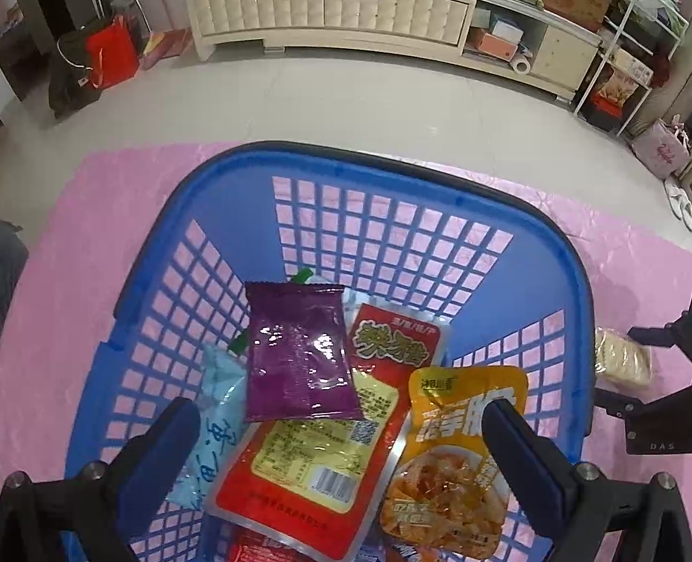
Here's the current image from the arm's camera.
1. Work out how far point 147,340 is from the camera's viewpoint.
Around 11 centimeters.
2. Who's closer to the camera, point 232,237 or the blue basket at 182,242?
The blue basket at 182,242.
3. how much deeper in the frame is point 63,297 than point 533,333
Around 10 centimeters.
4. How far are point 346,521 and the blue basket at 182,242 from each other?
Around 15 centimeters.
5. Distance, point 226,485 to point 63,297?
Around 24 centimeters.
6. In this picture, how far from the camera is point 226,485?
Around 13 centimeters.
